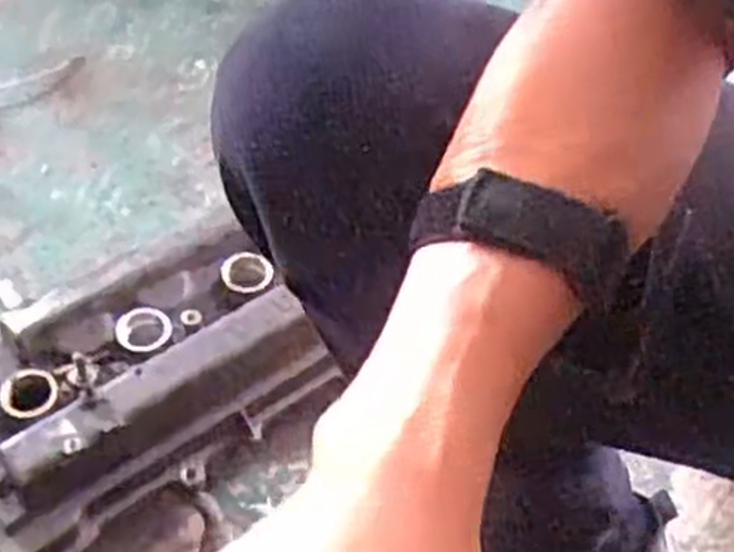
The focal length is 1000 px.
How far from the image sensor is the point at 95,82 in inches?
37.23

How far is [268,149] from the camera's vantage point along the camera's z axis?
411 mm

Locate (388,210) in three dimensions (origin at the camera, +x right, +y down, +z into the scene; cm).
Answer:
(0.9, -2.7, 42.5)

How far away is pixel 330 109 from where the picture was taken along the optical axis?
410mm

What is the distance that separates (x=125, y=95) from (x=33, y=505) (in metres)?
0.433

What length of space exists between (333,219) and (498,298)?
148mm

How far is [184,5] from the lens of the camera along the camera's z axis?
0.995m

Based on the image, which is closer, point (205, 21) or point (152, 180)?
point (152, 180)

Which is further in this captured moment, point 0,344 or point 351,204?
point 0,344

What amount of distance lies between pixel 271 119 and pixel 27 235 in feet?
1.651

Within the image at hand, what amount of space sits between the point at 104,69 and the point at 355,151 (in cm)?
60.7

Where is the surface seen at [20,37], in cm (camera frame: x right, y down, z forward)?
(-32.9, -22.4, 98.2)

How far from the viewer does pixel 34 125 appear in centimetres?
91.1

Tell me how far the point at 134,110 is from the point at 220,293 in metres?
0.278

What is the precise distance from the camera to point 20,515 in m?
0.621

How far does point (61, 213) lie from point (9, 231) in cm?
4.5

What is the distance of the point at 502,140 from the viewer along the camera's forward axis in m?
0.318

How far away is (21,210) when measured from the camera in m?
0.859

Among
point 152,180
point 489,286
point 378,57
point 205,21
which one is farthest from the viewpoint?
point 205,21

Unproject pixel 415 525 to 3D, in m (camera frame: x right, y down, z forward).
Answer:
(0.012, 0.064, 0.253)

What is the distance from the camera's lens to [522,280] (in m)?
0.293

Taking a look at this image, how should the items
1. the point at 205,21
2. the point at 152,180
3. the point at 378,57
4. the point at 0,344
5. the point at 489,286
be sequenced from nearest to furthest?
1. the point at 489,286
2. the point at 378,57
3. the point at 0,344
4. the point at 152,180
5. the point at 205,21

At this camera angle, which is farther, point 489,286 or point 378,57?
point 378,57
